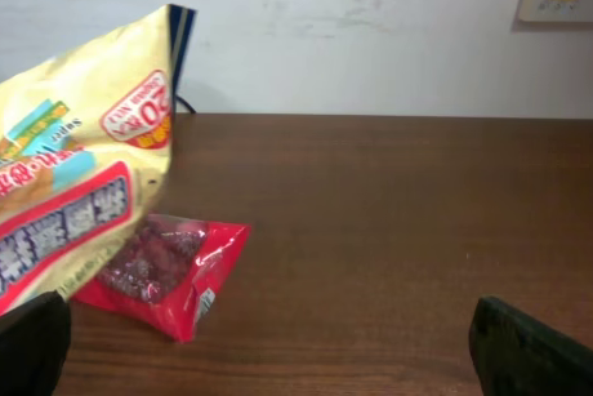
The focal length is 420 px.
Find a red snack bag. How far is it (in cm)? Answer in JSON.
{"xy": [156, 285], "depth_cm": 28.1}
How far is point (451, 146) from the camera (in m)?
0.541
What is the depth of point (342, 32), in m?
0.565
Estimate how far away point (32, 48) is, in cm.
58.4
